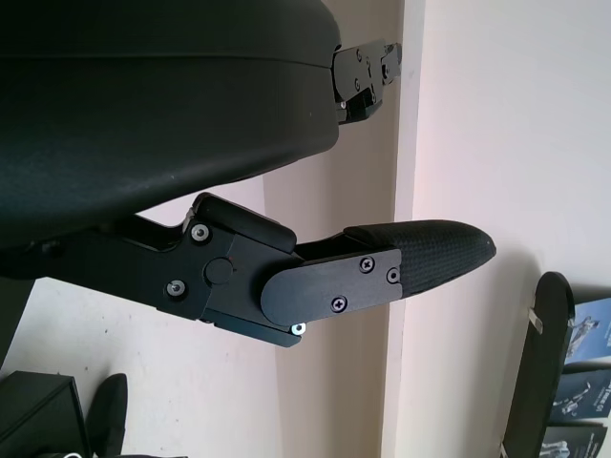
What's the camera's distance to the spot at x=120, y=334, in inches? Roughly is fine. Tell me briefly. Depth: 10 inches.
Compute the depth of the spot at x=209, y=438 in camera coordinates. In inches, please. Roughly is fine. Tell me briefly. 15 inches, roughly.
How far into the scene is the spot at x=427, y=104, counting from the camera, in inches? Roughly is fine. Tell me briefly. Around 20 inches.
